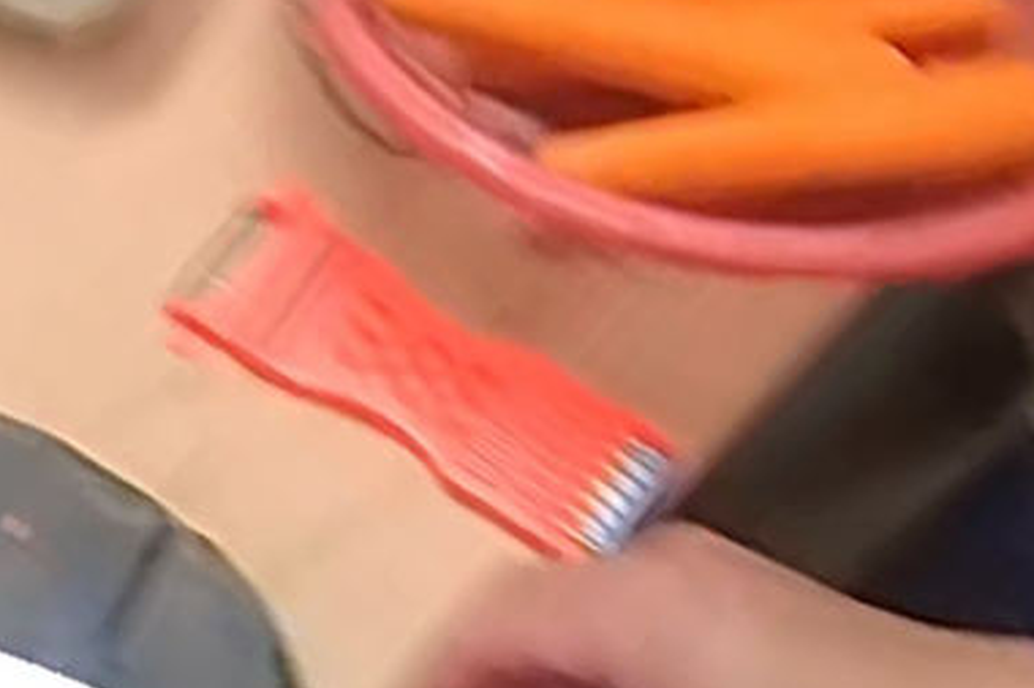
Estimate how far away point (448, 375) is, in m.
0.609
